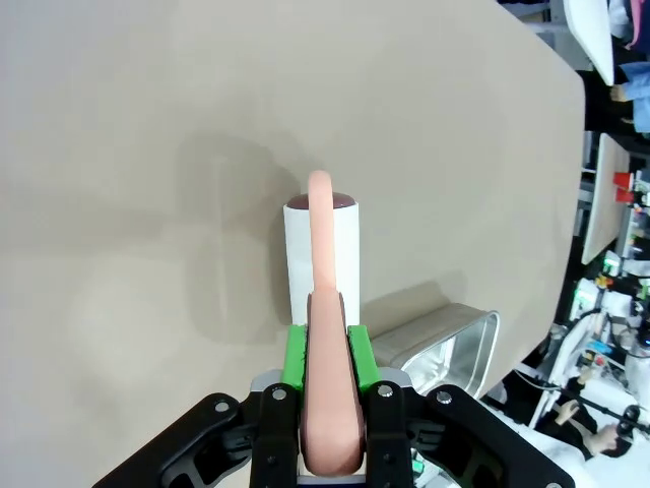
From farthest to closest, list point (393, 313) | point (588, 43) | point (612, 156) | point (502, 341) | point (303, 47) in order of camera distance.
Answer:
1. point (612, 156)
2. point (588, 43)
3. point (502, 341)
4. point (393, 313)
5. point (303, 47)

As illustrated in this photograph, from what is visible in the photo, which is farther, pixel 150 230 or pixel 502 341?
pixel 502 341

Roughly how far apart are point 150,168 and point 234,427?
0.482 feet

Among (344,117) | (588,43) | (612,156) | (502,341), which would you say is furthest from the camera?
(612,156)

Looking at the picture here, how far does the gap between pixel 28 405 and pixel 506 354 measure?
0.667 metres

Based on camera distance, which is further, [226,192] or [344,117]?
[344,117]

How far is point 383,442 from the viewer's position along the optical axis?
84 millimetres

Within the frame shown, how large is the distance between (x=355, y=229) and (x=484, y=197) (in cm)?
26.3

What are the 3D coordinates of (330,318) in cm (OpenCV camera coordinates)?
(0.2, 2.7, 14.1)

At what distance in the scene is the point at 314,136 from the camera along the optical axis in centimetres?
24.1

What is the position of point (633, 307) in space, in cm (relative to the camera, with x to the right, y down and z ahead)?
(141.8, 26.6, 125.3)

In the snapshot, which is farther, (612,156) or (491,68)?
(612,156)

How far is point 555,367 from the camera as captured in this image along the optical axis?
4.977ft

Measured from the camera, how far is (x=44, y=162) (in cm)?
14.5

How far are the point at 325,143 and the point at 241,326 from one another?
138 millimetres

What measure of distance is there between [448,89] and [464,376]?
12.89 inches

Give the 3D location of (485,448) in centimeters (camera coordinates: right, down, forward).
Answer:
(4.2, 5.2, 8.0)

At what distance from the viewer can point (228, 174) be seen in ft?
0.694

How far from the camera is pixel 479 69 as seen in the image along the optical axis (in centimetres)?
34.2

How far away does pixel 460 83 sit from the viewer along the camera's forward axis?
0.325 meters

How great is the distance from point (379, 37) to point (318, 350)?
0.792 feet

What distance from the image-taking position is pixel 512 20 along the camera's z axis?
1.210ft

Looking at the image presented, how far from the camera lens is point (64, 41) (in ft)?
0.435
